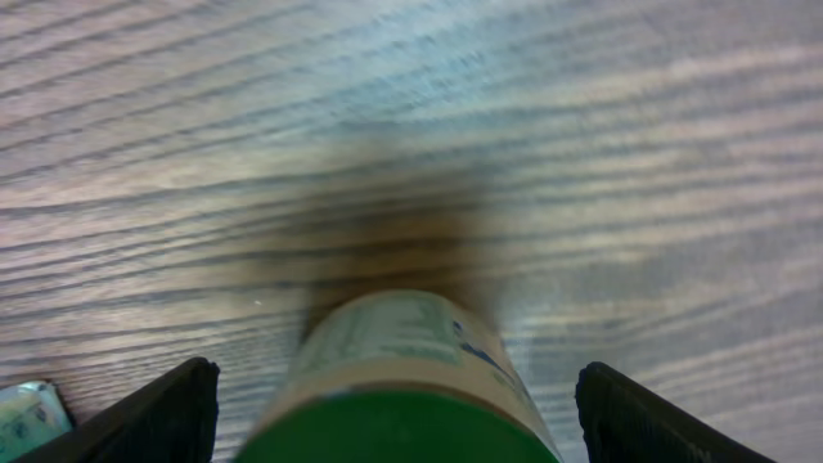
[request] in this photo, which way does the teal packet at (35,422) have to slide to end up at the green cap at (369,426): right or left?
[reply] right
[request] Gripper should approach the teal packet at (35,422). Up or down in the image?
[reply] down
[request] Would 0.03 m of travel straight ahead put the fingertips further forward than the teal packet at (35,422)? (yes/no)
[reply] Yes.
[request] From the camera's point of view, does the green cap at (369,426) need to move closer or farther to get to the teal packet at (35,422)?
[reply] farther
